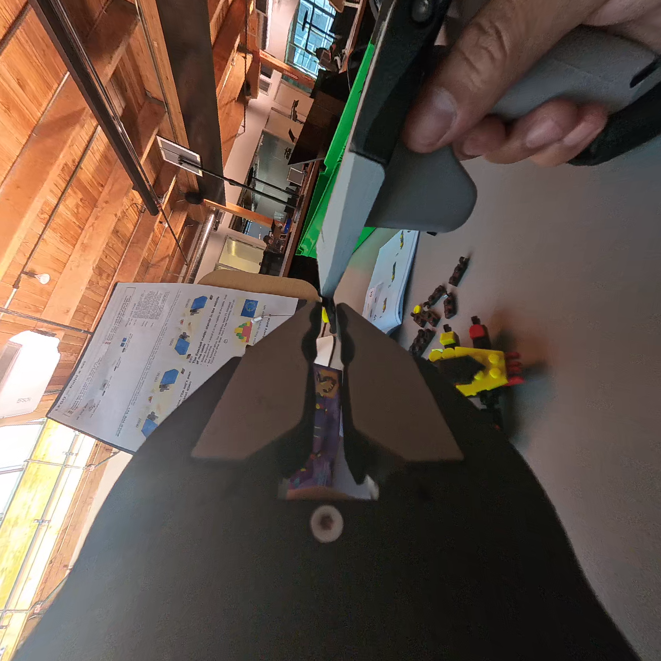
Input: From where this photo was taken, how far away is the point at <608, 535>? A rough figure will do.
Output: Approximately 10 cm.
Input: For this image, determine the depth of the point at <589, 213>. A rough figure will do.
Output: Approximately 13 cm.
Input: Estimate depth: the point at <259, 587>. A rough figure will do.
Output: Approximately 4 cm.
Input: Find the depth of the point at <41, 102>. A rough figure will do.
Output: Approximately 281 cm.
